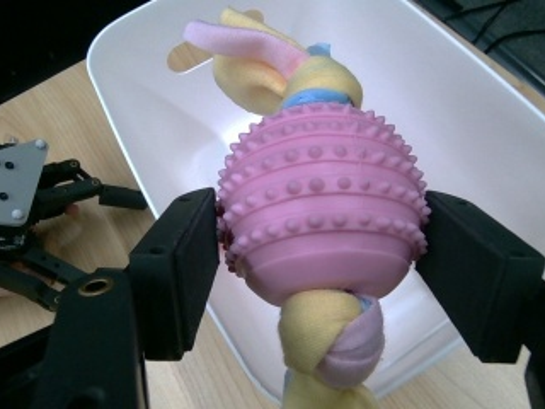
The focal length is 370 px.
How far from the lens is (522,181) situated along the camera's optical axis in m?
0.201

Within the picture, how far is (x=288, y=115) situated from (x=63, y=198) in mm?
269

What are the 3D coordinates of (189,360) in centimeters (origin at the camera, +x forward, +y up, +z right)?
(29.0, -12.1, -6.4)

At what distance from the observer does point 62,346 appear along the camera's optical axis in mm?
55

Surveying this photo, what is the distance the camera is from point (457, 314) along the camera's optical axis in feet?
0.268

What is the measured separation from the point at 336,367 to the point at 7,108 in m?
0.483

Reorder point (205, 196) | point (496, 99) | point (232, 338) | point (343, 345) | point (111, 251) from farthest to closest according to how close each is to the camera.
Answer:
1. point (111, 251)
2. point (496, 99)
3. point (232, 338)
4. point (205, 196)
5. point (343, 345)

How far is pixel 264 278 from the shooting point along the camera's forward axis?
82 mm

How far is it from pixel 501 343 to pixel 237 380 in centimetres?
24.3

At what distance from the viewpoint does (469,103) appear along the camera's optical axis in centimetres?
21.0

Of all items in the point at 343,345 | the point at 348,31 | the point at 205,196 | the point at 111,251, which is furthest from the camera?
the point at 111,251

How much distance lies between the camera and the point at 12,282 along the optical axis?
255 mm

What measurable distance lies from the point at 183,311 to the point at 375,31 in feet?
0.800

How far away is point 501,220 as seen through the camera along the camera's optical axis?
8.98 inches

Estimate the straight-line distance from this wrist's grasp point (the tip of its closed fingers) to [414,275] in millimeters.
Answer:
207

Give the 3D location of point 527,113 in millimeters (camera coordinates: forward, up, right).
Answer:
(178, 46, 128)

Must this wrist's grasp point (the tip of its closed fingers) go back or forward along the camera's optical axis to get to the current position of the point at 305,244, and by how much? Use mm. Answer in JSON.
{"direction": "back", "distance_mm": 35}

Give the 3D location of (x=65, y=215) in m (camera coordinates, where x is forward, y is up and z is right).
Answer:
(0.356, -0.010, -0.194)

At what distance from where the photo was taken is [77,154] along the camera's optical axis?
38.5 cm

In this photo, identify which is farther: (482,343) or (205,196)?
(205,196)

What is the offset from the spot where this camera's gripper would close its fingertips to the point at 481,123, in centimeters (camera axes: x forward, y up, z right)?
(9.7, 5.3, 10.7)

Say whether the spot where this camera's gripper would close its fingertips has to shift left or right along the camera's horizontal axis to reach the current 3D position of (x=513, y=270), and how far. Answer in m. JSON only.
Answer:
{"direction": "right", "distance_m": 0.032}

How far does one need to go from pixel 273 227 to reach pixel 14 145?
0.228m

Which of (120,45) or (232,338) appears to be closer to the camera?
(232,338)

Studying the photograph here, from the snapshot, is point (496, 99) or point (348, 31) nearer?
point (496, 99)

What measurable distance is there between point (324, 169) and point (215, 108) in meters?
0.280

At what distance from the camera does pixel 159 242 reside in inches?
2.94
